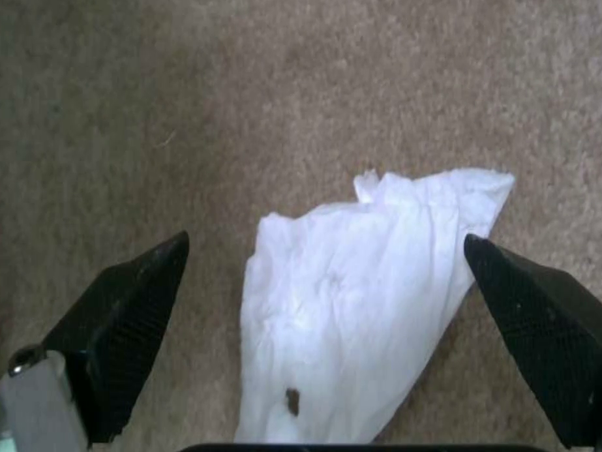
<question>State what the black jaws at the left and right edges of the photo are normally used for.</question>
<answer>They are normally used for gripping and picking up objects.</answer>
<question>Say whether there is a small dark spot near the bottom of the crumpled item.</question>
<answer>Yes, there is a small dark spot near the bottom of it.</answer>
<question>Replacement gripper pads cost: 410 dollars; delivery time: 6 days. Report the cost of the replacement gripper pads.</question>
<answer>The replacement gripper pads cost 410 dollars.</answer>
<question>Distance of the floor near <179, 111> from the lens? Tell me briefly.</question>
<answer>15.9 cm from the camera.</answer>
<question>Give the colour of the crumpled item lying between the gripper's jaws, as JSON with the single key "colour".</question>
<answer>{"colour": "white"}</answer>
